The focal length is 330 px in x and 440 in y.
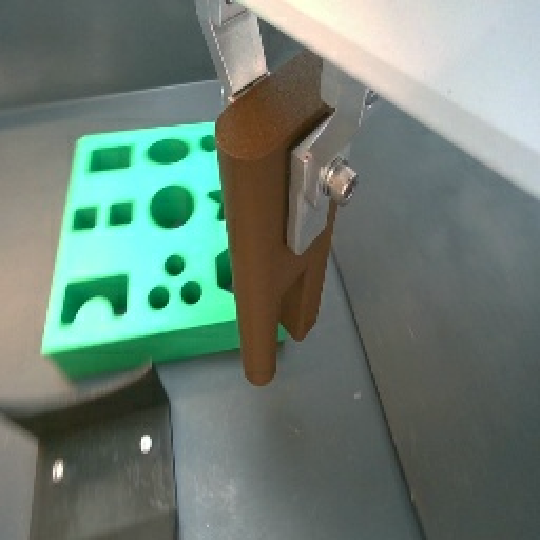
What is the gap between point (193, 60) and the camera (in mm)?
550

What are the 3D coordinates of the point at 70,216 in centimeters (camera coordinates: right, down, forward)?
(-21.6, -4.5, 36.5)

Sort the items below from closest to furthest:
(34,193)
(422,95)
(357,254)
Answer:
(422,95) < (357,254) < (34,193)

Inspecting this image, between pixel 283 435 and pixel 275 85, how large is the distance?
0.263 metres

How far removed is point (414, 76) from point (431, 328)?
0.278m

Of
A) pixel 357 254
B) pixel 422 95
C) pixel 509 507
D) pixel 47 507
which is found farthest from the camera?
pixel 357 254

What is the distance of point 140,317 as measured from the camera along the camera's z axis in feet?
1.027

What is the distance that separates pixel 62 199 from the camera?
44.2cm

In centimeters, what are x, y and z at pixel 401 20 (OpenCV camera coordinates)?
(2.9, -4.0, 6.9)

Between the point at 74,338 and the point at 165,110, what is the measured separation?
1.102 feet

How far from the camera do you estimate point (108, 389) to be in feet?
0.895

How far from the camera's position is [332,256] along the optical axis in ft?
1.364

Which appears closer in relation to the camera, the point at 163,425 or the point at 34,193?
the point at 163,425

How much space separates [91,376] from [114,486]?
9.0 cm

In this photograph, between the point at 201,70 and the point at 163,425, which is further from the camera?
the point at 201,70

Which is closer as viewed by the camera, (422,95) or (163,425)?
(422,95)

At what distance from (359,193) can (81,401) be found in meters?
0.332

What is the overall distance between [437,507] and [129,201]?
1.250 ft

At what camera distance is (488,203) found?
29.2 centimetres

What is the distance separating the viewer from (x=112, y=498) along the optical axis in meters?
0.284

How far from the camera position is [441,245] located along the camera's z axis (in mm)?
315

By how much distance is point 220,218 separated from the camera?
15.16 inches

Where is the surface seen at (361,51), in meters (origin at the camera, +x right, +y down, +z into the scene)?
(0.022, -0.037, 0.074)
